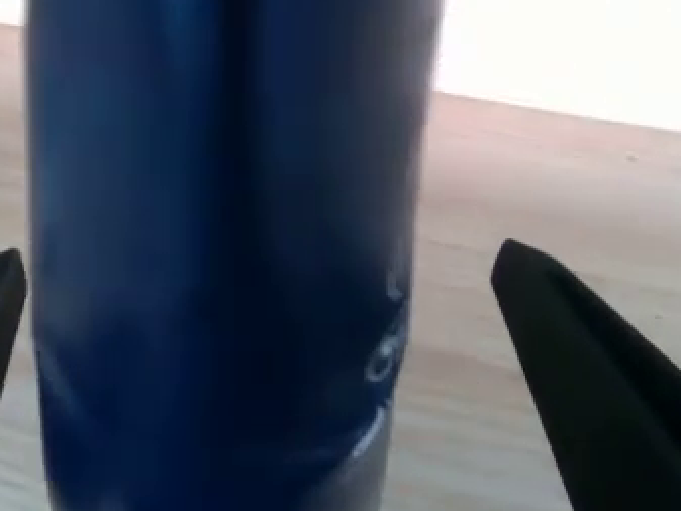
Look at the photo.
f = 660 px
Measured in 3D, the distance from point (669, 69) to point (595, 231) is 12.5 cm.
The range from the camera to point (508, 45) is 39.8 cm.
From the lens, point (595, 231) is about 32.4 cm away.
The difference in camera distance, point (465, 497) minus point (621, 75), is -19.8 cm.
